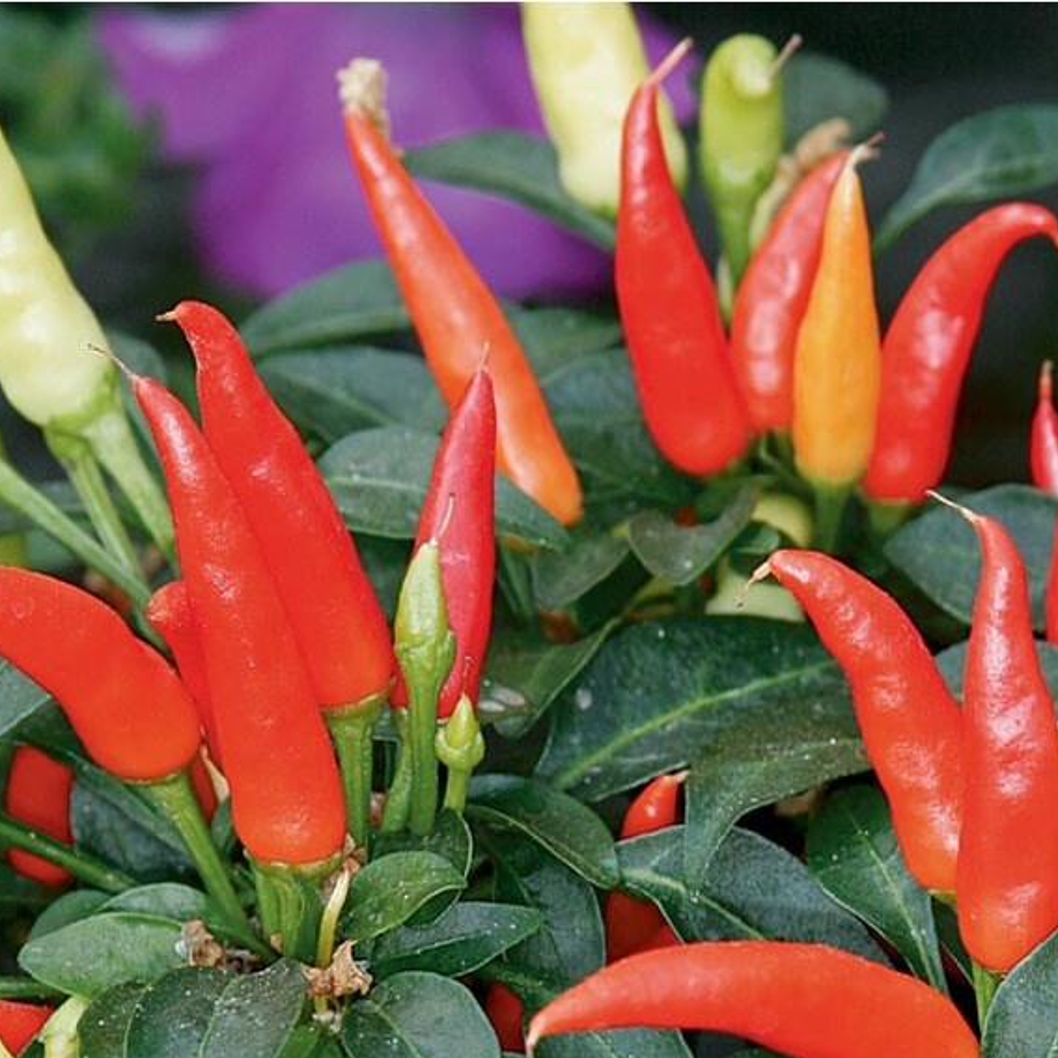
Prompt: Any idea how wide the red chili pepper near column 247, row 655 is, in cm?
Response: 1.2 cm

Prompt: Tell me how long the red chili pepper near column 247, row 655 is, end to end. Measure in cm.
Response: 4.9 cm

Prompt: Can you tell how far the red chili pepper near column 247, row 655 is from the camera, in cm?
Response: 33.9 cm

